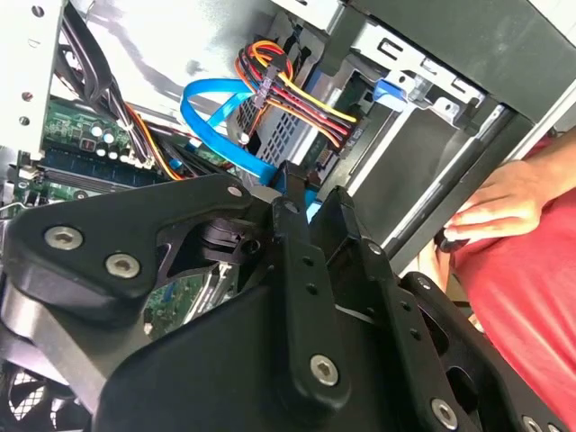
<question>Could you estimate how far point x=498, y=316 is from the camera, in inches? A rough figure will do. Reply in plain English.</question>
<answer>Point x=498, y=316 has a depth from the camera of 25 in.</answer>
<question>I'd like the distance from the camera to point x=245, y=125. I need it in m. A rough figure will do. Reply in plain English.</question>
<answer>In this image, the depth of point x=245, y=125 is roughly 0.26 m.</answer>
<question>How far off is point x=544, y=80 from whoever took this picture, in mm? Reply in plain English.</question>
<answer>The estimated depth of point x=544, y=80 from the camera is 176 mm.</answer>
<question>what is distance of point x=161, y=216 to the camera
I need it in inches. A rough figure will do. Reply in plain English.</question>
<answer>In camera coordinates, point x=161, y=216 has a depth of 3 in.</answer>
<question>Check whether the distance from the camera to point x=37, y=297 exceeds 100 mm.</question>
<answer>No</answer>
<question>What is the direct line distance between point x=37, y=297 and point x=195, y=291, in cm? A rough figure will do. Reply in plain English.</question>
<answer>Going straight from point x=37, y=297 to point x=195, y=291 covers 29 cm.</answer>
